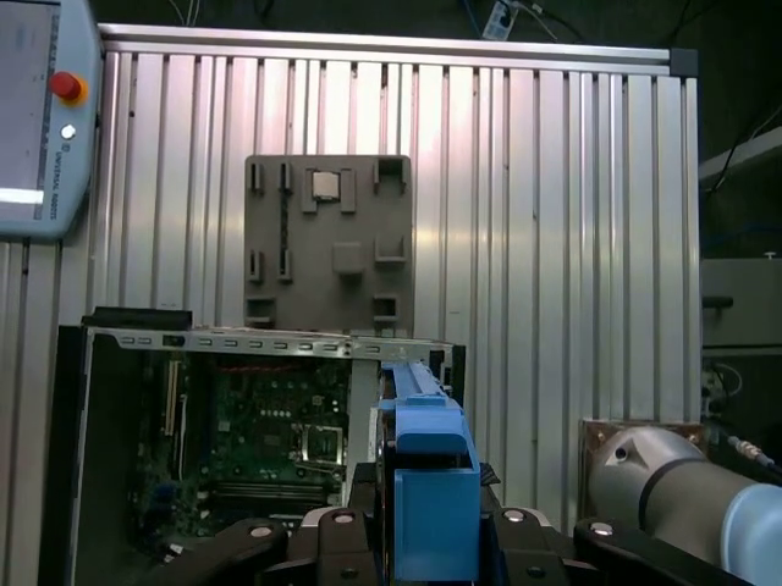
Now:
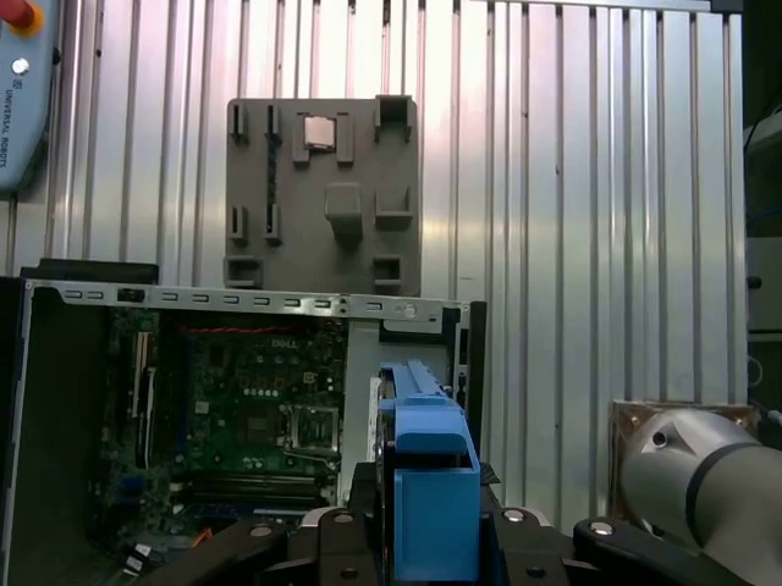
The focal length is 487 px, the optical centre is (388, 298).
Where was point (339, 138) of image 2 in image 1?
[342, 191]
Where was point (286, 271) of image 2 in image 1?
[297, 307]
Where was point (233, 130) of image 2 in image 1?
[251, 185]
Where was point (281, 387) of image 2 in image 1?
[293, 408]
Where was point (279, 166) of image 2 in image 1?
[290, 215]
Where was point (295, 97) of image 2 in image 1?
[304, 152]
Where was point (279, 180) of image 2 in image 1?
[290, 227]
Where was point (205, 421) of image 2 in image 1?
[227, 438]
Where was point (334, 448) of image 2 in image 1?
[338, 462]
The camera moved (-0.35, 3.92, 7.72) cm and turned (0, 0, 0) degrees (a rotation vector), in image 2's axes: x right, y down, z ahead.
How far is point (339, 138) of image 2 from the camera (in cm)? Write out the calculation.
Same point in image 1: (342, 191)
Lens distortion: small
With the camera's turn undone = (342, 191) rotated by (0, 0, 0) degrees = (342, 191)
Disparity in y = 191 - 138 = 53 px
Pixels from centre = 191 - 298 = -107 px
Depth = (focal length × move down - pixels from centre × move ahead) / disparity = (487 × 3.92 - (-107) × 7.72) / 53 = (1909.04 - (-826.04)) / 53 = 2735.08 / 53 = 51.6 cm
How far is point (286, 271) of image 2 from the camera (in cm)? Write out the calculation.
Same point in image 1: (297, 307)
Lens distortion: small
With the camera's turn undone = (297, 307) rotated by (0, 0, 0) degrees = (297, 307)
Disparity in y = 307 - 271 = 36 px
Pixels from centre = 307 - 298 = 9 px
Depth = (focal length × move down - pixels from centre × move ahead) / disparity = (487 × 3.92 - 9 × 7.72) / 36 = (1909.04 - 69.48) / 36 = 1839.56 / 36 = 51.1 cm
